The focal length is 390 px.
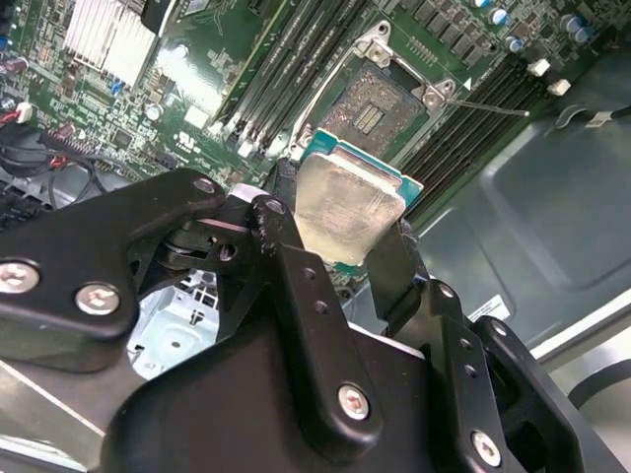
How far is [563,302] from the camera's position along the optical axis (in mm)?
180

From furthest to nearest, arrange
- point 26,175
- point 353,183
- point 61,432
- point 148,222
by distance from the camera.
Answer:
1. point 26,175
2. point 353,183
3. point 148,222
4. point 61,432

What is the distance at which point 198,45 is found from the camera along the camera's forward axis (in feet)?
0.786

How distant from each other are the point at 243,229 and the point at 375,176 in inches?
2.21

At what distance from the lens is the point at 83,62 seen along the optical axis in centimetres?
23.9

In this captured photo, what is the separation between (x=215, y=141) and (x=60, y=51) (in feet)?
0.352

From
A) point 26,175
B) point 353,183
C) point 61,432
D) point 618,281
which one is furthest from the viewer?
point 26,175

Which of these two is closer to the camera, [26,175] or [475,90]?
[475,90]

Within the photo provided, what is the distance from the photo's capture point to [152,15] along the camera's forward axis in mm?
171

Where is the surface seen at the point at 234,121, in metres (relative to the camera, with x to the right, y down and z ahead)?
(-0.053, -0.076, 0.262)

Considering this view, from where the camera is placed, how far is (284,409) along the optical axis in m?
0.063

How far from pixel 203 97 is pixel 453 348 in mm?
230

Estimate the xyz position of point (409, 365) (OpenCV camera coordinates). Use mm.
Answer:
(22, 29, 88)

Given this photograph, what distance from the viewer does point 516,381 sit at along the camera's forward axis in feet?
0.321

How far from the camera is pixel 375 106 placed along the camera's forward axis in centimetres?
25.6

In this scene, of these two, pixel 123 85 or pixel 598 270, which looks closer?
pixel 598 270

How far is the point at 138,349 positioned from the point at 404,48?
0.897 feet

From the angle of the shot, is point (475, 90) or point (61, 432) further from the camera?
point (475, 90)

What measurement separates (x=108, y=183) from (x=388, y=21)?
0.237 m

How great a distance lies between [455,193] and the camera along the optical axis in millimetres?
295

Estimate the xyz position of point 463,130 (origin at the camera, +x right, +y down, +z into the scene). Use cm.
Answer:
(10.2, -7.1, 26.5)

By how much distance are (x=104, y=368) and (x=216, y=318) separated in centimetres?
21.4

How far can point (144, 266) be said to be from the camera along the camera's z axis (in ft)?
0.293
